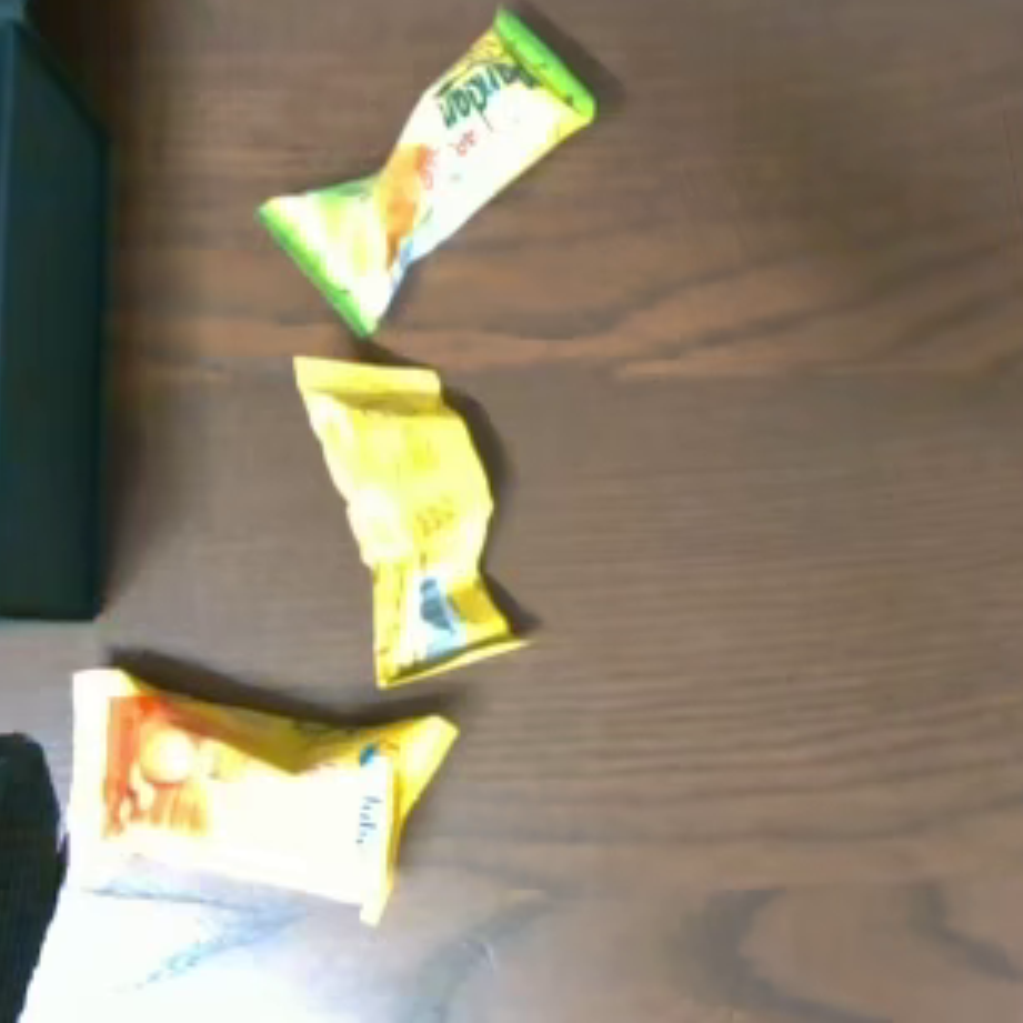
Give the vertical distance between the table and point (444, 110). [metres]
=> 0.035
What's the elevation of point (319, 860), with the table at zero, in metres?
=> 0.026
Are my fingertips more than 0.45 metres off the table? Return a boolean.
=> False
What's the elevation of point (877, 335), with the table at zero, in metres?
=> 0.000
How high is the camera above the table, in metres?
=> 0.386
